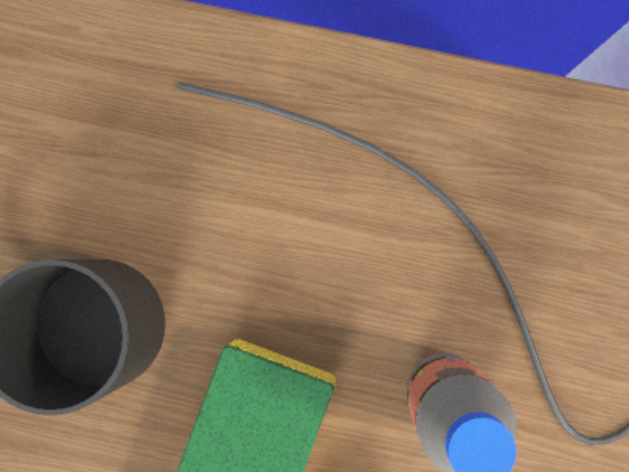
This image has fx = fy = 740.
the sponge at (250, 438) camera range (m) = 0.435
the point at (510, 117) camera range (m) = 0.469
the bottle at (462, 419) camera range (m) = 0.331
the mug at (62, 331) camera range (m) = 0.478
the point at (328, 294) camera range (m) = 0.473
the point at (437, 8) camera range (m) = 1.326
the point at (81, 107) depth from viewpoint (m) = 0.485
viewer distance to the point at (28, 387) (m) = 0.430
